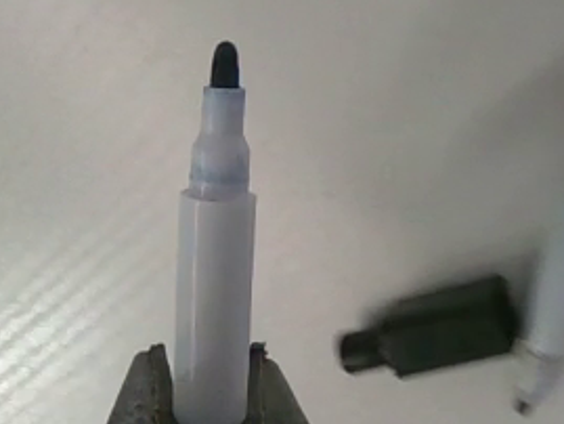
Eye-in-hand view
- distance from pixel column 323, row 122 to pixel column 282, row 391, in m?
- My estimate is 0.065m.
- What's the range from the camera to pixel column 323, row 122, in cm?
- I'd estimate 17.4cm.
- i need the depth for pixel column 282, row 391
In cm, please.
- The depth is 12.6cm.
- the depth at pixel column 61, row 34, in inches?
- Roughly 7.5in from the viewpoint.
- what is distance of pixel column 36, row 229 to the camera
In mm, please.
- Depth: 209mm.
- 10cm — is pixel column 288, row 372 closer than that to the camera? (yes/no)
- no
